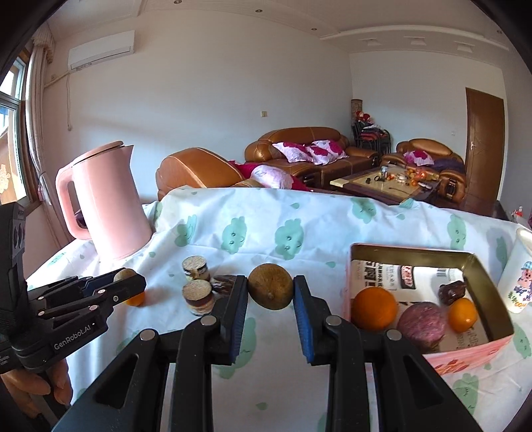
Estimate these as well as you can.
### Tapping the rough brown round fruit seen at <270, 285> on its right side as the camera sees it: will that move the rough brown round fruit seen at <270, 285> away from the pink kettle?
no

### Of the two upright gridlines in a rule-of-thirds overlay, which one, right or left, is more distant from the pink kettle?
right

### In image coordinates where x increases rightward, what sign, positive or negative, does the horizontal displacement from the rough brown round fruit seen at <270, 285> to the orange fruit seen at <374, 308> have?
positive

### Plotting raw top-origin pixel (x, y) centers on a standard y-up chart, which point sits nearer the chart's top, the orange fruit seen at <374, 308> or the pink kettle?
the orange fruit

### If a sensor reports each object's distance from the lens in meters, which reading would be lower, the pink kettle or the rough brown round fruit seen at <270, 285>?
the rough brown round fruit

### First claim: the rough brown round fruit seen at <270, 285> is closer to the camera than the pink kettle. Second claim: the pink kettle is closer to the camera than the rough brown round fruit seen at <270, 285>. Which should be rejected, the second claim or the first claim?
the second claim

